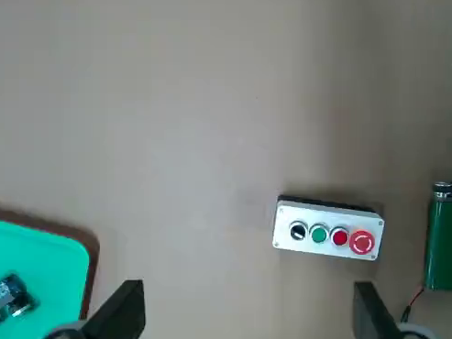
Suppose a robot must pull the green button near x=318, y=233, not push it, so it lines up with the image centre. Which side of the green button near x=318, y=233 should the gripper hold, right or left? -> left
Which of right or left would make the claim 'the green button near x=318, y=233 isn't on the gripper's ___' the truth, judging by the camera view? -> left
